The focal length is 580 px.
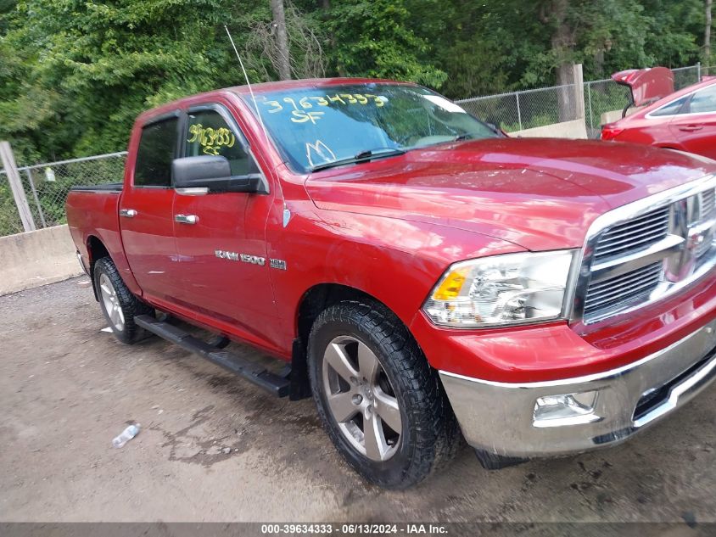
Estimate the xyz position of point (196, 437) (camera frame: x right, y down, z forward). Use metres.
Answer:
(-1.00, 1.04, 3.60)

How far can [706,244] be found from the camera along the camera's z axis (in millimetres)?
2573

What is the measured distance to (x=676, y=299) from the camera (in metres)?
2.37

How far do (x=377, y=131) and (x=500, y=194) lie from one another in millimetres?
1352

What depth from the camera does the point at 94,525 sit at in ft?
9.38

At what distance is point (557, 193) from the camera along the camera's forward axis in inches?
86.3

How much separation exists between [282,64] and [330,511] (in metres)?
12.7

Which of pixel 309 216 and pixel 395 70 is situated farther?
pixel 395 70

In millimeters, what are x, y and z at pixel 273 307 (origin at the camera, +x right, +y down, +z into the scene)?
(-450, 208, 3114)

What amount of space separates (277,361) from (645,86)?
7.79m

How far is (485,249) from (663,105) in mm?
6258

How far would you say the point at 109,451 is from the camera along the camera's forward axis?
356 cm

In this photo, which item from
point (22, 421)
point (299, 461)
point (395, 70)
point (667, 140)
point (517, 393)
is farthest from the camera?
point (395, 70)

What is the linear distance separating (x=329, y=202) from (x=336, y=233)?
0.19m

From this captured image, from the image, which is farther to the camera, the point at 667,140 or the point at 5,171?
the point at 5,171

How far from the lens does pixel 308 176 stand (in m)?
2.94

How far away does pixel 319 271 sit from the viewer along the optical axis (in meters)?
2.68

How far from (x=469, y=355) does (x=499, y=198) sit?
0.61m

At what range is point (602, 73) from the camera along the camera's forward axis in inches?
872

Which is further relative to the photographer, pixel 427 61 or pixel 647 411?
pixel 427 61

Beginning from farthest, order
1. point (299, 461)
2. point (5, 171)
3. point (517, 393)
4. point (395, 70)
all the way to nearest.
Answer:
point (395, 70) → point (5, 171) → point (299, 461) → point (517, 393)

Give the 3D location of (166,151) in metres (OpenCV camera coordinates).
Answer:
(-1.35, -0.83, 4.12)

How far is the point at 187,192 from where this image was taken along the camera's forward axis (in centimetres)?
346
